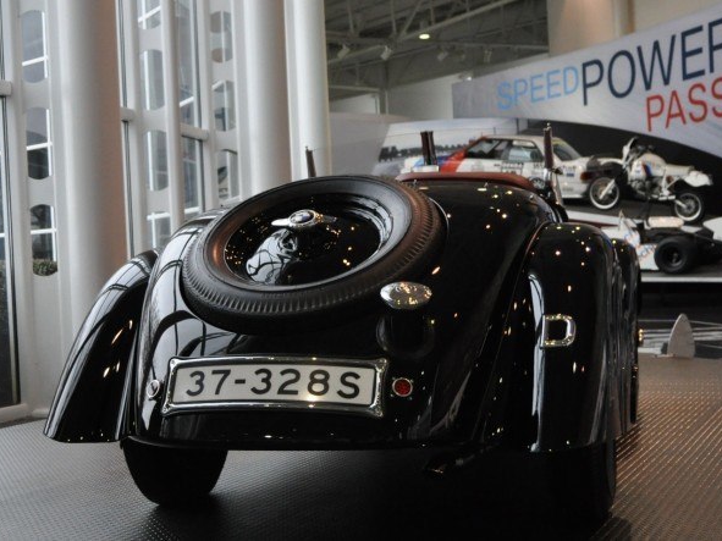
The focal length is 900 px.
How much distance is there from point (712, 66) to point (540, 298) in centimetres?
1011

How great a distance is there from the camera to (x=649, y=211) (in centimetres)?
1162

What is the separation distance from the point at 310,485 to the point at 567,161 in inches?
405

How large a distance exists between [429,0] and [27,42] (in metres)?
17.0

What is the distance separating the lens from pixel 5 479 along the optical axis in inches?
110

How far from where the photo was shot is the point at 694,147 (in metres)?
11.3

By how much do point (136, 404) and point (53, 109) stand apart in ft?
11.9

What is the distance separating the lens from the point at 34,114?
18.4 ft

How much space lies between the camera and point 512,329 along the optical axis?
1947mm

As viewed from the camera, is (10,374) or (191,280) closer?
(191,280)

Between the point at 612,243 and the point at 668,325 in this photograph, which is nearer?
the point at 612,243

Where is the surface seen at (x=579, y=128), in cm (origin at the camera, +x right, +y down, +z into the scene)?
(310, -201, 1269)

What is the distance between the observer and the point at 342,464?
2.79 metres

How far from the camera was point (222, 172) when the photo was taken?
893cm

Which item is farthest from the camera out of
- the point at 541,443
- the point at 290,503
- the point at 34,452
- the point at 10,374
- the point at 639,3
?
the point at 639,3

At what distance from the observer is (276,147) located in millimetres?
8054

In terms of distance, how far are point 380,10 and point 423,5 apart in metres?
1.10

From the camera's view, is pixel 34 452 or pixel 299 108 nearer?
pixel 34 452

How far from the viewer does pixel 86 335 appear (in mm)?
2226

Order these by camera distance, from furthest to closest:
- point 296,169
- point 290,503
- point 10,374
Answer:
point 296,169
point 10,374
point 290,503

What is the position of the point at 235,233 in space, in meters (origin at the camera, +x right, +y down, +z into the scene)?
(-0.30, -0.09, 2.19)

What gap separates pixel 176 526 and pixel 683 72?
10.7m

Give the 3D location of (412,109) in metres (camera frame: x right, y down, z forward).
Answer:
(1.58, -4.97, 27.72)
